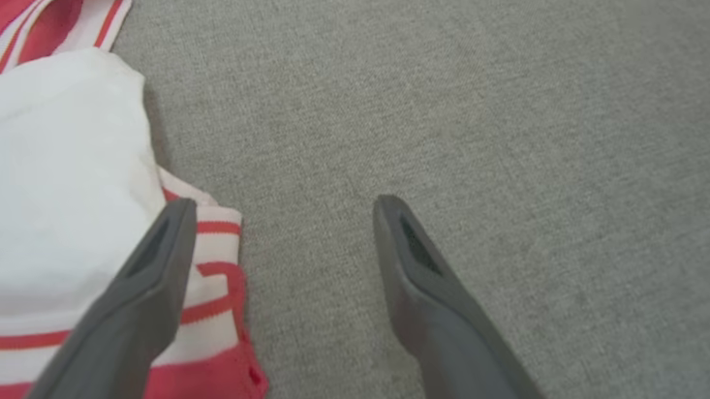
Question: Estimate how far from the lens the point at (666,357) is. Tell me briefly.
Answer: About 4.5 in from the camera.

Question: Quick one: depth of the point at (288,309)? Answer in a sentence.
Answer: The point at (288,309) sits about 4.8 in away.

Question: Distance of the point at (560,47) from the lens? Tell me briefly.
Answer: About 7.0 in.

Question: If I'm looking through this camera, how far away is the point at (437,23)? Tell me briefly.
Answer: Around 7.4 in.

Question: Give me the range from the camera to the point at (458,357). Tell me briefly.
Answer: 2.9 in, roughly.

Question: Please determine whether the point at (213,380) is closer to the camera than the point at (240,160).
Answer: Yes.

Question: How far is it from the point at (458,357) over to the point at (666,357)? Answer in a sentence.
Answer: They're about 2.8 in apart.

